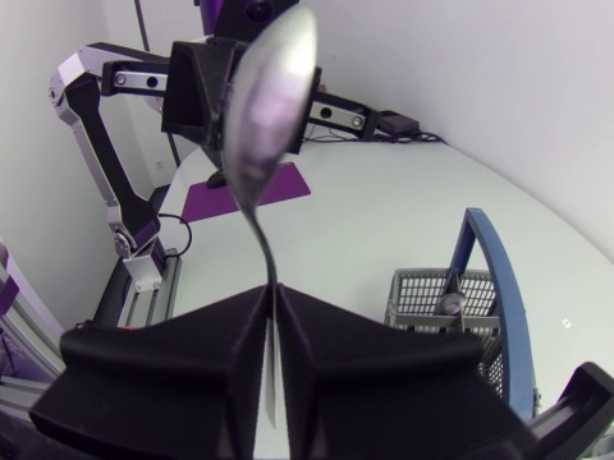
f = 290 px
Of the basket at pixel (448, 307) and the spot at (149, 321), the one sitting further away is the spot at (149, 321).
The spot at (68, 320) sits 1.12 m from the camera.
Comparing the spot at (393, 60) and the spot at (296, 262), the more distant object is the spot at (393, 60).
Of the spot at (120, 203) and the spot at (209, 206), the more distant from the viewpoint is the spot at (209, 206).
